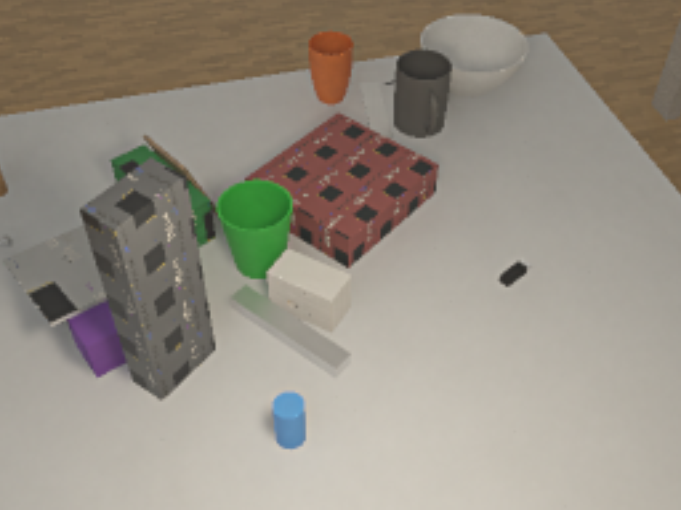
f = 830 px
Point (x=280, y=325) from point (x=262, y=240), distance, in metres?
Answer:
0.092
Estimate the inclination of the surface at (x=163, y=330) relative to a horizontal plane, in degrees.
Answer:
90
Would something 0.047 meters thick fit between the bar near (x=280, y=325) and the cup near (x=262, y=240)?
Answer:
No.
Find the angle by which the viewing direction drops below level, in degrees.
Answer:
46
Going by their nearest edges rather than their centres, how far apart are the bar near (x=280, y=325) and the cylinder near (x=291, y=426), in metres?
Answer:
0.065
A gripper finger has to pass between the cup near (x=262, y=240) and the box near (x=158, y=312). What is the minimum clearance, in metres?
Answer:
0.085
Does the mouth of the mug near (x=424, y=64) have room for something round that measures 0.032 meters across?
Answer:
Yes.
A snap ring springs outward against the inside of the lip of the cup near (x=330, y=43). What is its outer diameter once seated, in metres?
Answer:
0.057
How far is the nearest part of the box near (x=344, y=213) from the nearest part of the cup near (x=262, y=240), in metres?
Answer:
0.020
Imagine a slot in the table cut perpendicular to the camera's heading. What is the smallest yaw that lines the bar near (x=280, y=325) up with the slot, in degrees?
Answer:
40
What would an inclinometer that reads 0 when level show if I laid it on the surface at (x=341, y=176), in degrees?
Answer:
0
